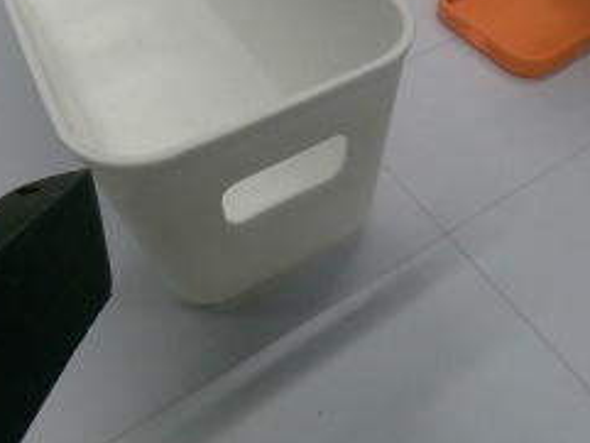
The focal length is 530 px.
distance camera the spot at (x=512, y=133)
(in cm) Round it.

24 centimetres

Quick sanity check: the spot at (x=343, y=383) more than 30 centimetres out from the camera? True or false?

False

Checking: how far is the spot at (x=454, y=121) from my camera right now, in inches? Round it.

10 inches

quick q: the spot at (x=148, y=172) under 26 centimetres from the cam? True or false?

True

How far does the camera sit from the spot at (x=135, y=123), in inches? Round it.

10 inches

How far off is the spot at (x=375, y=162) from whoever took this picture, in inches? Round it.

7 inches

